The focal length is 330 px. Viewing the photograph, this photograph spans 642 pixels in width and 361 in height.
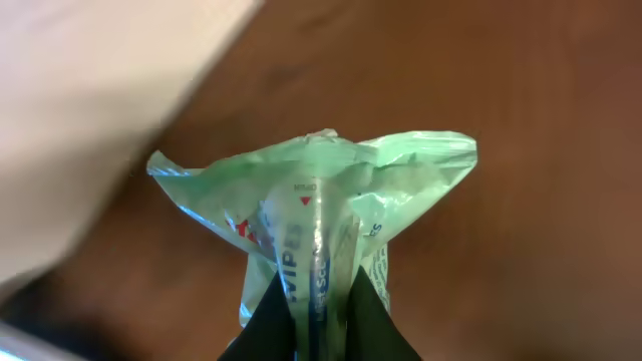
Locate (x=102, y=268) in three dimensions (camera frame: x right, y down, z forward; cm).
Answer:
(-20.5, 8.5, 30.7)

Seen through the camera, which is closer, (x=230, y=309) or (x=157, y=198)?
(x=230, y=309)

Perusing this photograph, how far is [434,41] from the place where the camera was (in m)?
0.352

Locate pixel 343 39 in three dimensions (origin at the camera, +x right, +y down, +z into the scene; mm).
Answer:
(29, -158, 367)

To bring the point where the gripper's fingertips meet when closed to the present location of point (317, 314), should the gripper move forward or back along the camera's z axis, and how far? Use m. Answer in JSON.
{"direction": "back", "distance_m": 0.028}

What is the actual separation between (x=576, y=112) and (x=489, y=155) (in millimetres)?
95

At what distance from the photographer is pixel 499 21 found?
35.2 centimetres

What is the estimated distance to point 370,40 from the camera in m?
0.362

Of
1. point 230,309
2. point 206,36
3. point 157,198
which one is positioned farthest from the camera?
point 206,36

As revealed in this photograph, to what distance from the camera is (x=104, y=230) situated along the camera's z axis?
31.9 centimetres

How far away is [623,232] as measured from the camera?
0.269 meters

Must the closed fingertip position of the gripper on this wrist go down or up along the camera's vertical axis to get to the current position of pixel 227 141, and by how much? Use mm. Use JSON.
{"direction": "up", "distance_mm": 74}

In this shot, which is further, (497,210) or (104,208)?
(104,208)

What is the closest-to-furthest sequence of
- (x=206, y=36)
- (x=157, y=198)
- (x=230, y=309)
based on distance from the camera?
1. (x=230, y=309)
2. (x=157, y=198)
3. (x=206, y=36)

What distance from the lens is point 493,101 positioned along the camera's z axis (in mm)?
321

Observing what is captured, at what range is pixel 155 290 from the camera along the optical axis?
0.968ft

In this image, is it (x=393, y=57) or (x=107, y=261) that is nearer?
(x=107, y=261)

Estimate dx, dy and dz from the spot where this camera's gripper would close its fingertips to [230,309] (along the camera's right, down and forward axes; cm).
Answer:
(-7.6, 7.9, 18.8)

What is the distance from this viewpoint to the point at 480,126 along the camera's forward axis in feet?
1.030

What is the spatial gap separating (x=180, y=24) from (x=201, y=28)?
0.029m

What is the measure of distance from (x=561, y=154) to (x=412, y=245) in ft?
0.530

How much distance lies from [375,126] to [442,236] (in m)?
0.122

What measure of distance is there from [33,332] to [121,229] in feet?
0.376

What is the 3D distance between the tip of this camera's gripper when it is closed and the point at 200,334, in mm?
232

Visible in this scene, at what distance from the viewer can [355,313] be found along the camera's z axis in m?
0.074

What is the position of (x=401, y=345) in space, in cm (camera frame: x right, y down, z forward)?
(1.6, 3.1, 6.0)

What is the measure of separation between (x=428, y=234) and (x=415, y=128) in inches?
4.09
